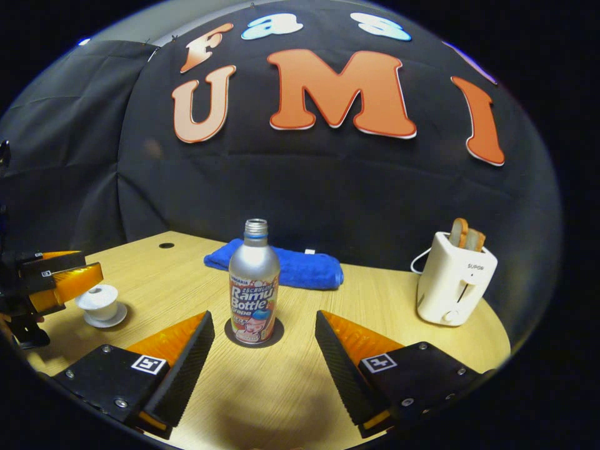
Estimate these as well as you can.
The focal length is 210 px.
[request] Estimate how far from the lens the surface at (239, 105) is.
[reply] 0.390 metres.
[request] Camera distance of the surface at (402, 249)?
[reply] 0.412 metres.
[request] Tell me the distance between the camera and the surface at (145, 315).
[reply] The depth is 0.198 metres.
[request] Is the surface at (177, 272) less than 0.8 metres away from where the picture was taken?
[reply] yes
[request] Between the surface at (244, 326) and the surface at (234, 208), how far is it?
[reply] It's about 0.369 metres.
